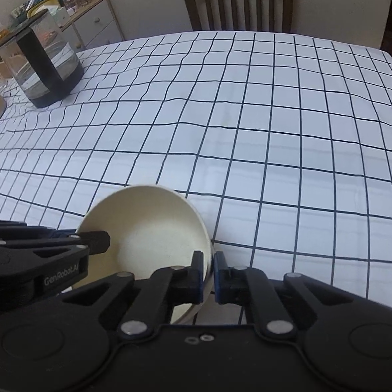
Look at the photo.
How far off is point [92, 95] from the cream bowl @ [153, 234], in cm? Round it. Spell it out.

Thirty-four centimetres

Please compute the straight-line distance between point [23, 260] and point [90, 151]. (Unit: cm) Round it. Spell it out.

Twenty-six centimetres

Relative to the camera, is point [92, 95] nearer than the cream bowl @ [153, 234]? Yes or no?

No

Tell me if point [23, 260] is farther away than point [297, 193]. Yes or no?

No

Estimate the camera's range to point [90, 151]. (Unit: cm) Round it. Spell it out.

Thirty-three centimetres

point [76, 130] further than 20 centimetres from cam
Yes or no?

Yes

